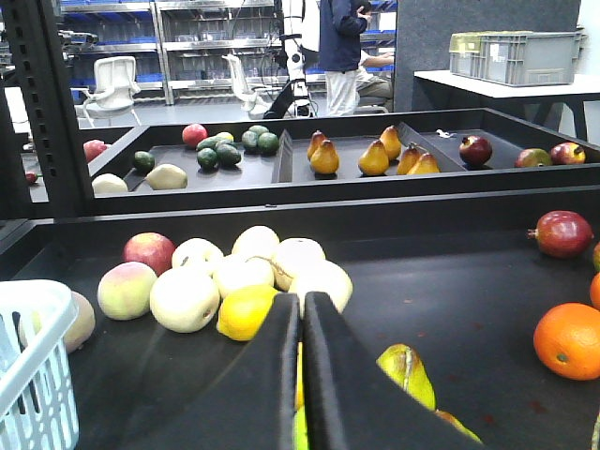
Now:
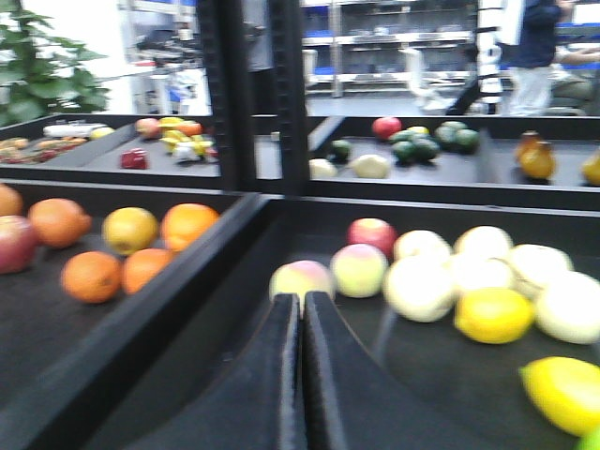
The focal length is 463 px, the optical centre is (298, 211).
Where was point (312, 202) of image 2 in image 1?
[86, 223]
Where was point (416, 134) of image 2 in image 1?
[221, 140]
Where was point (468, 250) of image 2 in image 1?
[237, 252]
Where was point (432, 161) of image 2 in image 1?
[237, 165]
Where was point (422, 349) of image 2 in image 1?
[184, 360]
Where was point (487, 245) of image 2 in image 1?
[258, 244]
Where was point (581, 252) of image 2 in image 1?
[347, 238]
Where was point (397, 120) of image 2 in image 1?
[203, 127]
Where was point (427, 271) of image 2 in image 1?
[187, 280]
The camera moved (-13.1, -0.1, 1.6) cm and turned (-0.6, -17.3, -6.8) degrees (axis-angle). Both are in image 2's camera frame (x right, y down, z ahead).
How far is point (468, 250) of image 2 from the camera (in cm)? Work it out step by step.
In image 1: (237, 252)
Lens distortion: small
Without the rotation = (237, 252) rotated by (0.6, 17.3, 6.8) degrees = (373, 248)
Shift in x = 373 - 468 = -95 px
Pixels from centre = 373 - 298 = 75 px
Depth = (focal length * move right - pixels from centre * move ahead) / shift = (463 * (-13.1) - 75 * 1.6) / (-95) = (-6065.3 - 120) / (-95) = -6185.3 / (-95) = 65.1 cm
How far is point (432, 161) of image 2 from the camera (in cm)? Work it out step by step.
In image 1: (237, 165)
Lens distortion: small
Without the rotation = (237, 165) rotated by (0.6, 17.3, 6.8) degrees = (384, 161)
Shift in x = 384 - 432 = -48 px
Pixels from centre = 384 - 298 = 86 px
Depth = (focal length * move right - pixels from centre * move ahead) / shift = (463 * (-13.1) - 86 * 1.6) / (-48) = (-6065.3 - 137.6) / (-48) = -6202.9 / (-48) = 129.2 cm
